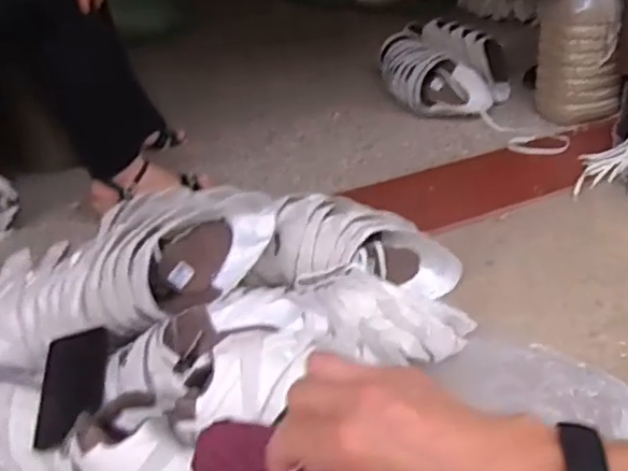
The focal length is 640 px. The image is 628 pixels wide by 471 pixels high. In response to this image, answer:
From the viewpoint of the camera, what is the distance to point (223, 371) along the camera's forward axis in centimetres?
69.9

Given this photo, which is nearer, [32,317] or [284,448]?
[284,448]

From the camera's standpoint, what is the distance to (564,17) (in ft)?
4.39

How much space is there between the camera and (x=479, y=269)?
3.622ft

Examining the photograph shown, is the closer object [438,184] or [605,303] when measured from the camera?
[605,303]

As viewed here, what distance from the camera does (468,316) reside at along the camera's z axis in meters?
0.99

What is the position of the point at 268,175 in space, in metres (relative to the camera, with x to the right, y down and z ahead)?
(-0.086, -0.128, 1.400)

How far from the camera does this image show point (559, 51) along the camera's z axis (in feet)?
4.50

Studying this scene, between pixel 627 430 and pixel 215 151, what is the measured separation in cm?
102.0

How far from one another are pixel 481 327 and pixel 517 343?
64mm

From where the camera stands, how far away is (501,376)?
0.94m

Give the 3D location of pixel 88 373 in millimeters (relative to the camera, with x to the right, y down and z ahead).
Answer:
(-270, 171, 883)

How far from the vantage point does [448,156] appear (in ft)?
4.73

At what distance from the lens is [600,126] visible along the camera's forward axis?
1366 millimetres

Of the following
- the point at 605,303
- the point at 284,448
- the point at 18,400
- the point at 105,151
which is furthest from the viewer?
the point at 105,151

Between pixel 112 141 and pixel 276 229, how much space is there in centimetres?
40.5

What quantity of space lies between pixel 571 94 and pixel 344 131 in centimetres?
54.0

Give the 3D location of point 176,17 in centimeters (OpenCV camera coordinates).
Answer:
(-44.1, -73.8, 228.3)

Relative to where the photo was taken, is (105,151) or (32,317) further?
(105,151)

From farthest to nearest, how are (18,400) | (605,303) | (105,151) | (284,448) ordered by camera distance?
1. (105,151)
2. (605,303)
3. (18,400)
4. (284,448)

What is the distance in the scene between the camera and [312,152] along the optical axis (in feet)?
4.83

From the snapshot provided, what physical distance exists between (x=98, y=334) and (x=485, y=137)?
0.96m

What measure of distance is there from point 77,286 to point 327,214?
367 millimetres
